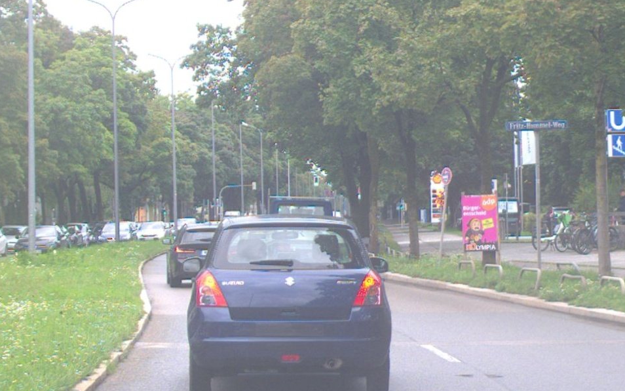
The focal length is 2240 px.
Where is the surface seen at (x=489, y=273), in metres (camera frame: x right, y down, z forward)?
(3.69, 1.61, 46.64)

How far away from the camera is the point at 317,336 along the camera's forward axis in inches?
688

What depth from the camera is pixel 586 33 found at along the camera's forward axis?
36.9 meters

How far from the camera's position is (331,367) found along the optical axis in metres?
17.4

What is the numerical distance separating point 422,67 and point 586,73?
16480 mm

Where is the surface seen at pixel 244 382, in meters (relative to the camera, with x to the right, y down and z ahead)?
(-0.54, 1.47, 17.76)

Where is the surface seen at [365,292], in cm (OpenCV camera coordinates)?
(41, 76, 1765)

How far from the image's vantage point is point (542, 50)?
133ft

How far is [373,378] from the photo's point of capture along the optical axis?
59.4 ft

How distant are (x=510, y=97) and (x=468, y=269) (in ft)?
13.0

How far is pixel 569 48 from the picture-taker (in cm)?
3693

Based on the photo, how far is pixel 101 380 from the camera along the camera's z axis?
61.5 ft

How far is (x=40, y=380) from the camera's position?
16.8 m

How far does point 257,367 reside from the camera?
17.5 m
